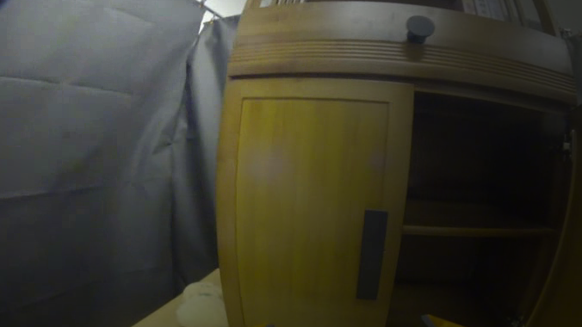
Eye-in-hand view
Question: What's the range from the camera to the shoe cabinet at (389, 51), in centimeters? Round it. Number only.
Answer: 34

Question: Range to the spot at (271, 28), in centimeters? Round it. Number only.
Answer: 39

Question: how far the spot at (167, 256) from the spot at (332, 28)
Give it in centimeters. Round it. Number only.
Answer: 126

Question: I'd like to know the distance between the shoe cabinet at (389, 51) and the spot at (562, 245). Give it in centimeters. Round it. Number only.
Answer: 44

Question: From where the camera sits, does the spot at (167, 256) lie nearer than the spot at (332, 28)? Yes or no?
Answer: No

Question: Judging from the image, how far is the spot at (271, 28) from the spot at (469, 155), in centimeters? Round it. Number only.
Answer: 60

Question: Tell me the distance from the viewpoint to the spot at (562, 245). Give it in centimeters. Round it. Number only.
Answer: 25

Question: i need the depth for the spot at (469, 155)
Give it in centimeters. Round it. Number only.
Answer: 62

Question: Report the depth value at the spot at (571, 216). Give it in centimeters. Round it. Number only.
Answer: 25

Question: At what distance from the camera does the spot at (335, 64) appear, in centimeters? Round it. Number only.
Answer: 36

